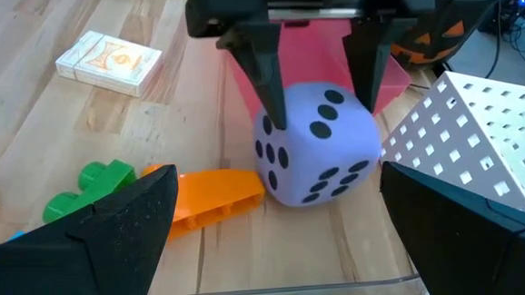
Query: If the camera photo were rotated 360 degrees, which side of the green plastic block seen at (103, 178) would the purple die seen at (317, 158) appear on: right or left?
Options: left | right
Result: right
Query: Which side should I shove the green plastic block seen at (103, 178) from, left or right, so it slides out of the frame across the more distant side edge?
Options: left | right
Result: left
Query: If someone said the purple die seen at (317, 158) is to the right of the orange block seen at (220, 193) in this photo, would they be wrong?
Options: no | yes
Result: no
